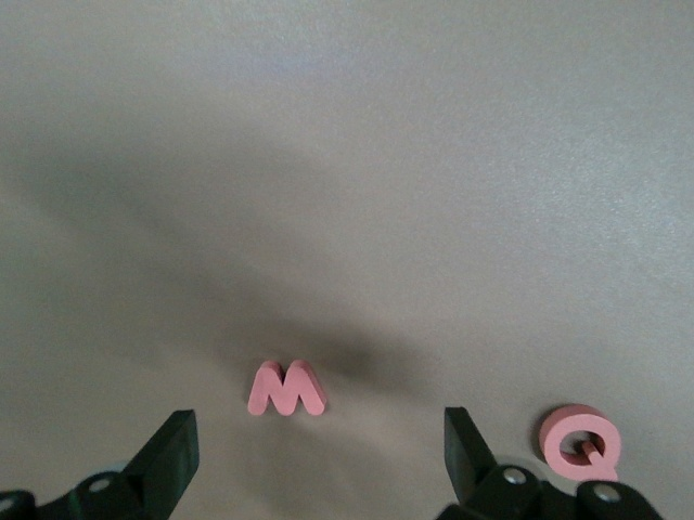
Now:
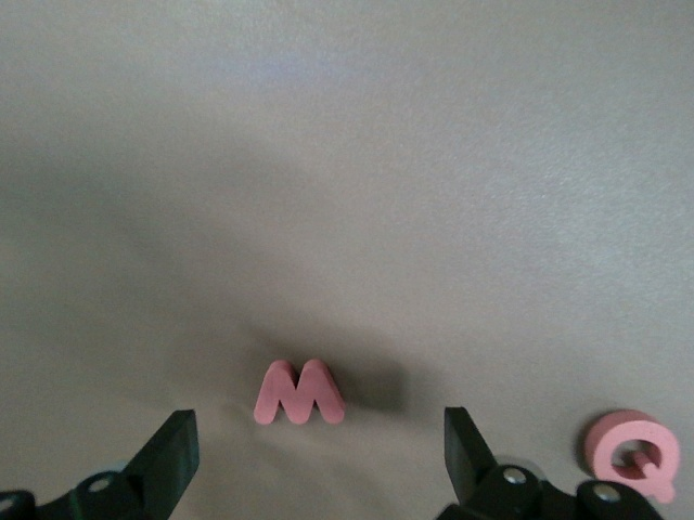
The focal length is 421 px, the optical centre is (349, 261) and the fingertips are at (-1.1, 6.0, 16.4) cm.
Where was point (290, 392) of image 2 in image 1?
[277, 388]
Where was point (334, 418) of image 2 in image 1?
[316, 410]
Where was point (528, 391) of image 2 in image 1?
[494, 384]
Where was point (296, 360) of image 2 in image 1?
[283, 360]
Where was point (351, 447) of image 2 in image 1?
[333, 435]
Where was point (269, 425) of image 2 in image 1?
[260, 415]
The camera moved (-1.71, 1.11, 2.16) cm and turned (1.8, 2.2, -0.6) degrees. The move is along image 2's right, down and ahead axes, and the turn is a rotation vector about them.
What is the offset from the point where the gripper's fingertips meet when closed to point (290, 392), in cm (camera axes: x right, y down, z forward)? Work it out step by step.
In image 1: (277, 388)
Lens distortion: small
With the camera's turn undone = (277, 388) rotated by (-1.8, -2.2, 0.6) degrees = (258, 403)
Parallax in x = 258 - 290 = -32 px
Pixels from centre = 258 - 349 = -91 px
Depth = (focal length * move right - pixels from centre * move ahead) / parallax = (421 * (-1.71) - (-91) * 2.16) / (-32) = (-719.91 - (-196.56)) / (-32) = -523.35 / (-32) = 16.4 cm
Right of the camera = (x - centre x) * depth / focal length = (290 - 349) * 16.4 / 421 = -2.3 cm
Down from the camera = (y - centre y) * depth / focal length = (392 - 261) * 16.4 / 421 = 5.1 cm
From the fingertips = (right, down, depth) - fingertips = (-2.3, 5.1, 16.4) - (-1.1, 6.0, 16.4) = (-1.2, -0.9, 0.0) cm
Would the fingertips close on that exact spot? yes
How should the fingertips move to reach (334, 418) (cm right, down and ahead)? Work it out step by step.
In image 1: (316, 410)
Lens distortion: small
With the camera's turn undone = (316, 410) rotated by (-1.8, -2.2, 0.6) degrees = (298, 425)
Parallax in x = 298 - 334 = -36 px
Pixels from centre = 298 - 349 = -51 px
Depth = (focal length * move right - pixels from centre * move ahead) / parallax = (421 * (-1.71) - (-51) * 2.16) / (-36) = (-719.91 - (-110.16)) / (-36) = -609.75 / (-36) = 16.9 cm
Right of the camera = (x - centre x) * depth / focal length = (334 - 349) * 16.9 / 421 = -0.6 cm
Down from the camera = (y - centre y) * depth / focal length = (418 - 261) * 16.9 / 421 = 6.3 cm
From the fingertips = (right, down, depth) - fingertips = (-0.6, 6.3, 16.9) - (-1.1, 6.0, 16.4) = (0.5, 0.3, 0.5) cm
Would the fingertips close on that exact spot? yes
